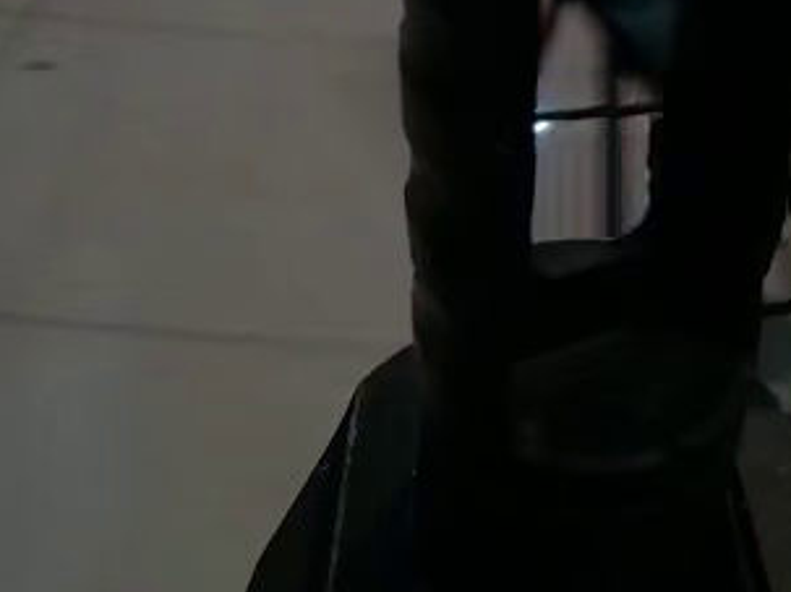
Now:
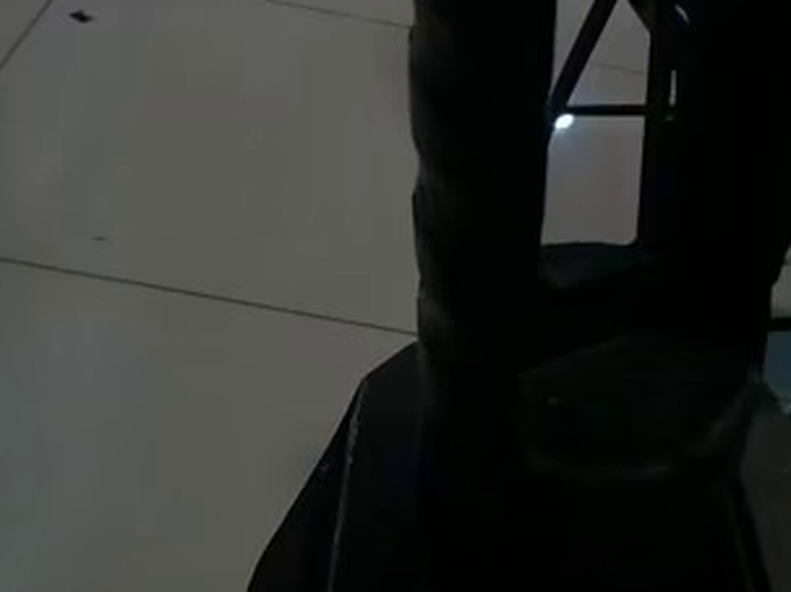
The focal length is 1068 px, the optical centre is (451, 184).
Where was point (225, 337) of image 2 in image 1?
[207, 374]
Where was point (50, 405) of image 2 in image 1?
[36, 458]
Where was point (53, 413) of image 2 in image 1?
[39, 466]
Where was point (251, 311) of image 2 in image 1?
[231, 346]
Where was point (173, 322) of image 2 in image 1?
[153, 363]
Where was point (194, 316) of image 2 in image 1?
[174, 356]
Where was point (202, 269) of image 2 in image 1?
[178, 308]
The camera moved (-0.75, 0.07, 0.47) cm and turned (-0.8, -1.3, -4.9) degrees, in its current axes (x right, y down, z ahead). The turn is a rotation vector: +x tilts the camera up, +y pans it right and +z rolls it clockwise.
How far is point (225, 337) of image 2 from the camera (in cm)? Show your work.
Match in image 1: (207, 374)
Lens distortion: small
Without the rotation = (207, 374) rotated by (0.8, 1.3, 4.9) degrees = (218, 337)
Parallax in x = 218 - 225 = -7 px, too small to triangulate
Estimated depth ≈ 100.2 cm
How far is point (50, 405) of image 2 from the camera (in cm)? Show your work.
Match in image 1: (36, 458)
Lens distortion: small
Without the rotation = (36, 458) rotated by (0.8, 1.3, 4.9) degrees = (44, 405)
Parallax in x = 44 - 50 = -6 px, too small to triangulate
Estimated depth ≈ 91.5 cm
